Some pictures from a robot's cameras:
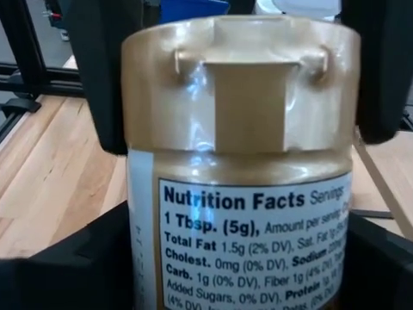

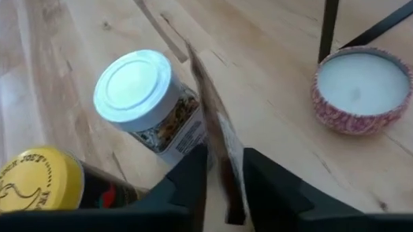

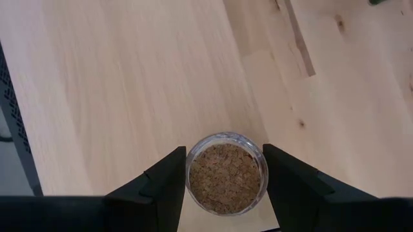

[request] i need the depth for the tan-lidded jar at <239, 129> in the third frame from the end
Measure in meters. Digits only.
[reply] 0.052
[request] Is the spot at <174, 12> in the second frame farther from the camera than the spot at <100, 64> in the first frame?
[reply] yes
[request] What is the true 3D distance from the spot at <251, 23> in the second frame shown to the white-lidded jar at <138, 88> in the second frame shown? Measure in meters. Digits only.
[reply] 0.190
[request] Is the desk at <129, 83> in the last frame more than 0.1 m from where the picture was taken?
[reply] yes
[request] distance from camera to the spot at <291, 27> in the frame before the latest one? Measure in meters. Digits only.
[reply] 0.255
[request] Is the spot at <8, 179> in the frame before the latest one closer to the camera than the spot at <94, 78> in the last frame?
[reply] yes
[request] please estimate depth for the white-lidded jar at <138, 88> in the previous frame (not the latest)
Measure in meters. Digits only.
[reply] 0.124
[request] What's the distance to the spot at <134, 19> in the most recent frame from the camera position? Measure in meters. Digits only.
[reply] 0.168
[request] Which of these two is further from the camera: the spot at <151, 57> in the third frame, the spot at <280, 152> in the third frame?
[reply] spot at <151, 57> in the third frame
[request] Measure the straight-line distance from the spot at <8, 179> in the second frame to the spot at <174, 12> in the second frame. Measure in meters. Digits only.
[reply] 0.260
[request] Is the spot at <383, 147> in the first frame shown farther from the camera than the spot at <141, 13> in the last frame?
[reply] yes
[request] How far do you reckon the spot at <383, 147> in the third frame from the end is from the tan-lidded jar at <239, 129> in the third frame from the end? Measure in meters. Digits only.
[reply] 0.289
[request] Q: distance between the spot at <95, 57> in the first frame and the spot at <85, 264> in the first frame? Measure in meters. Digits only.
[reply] 0.049
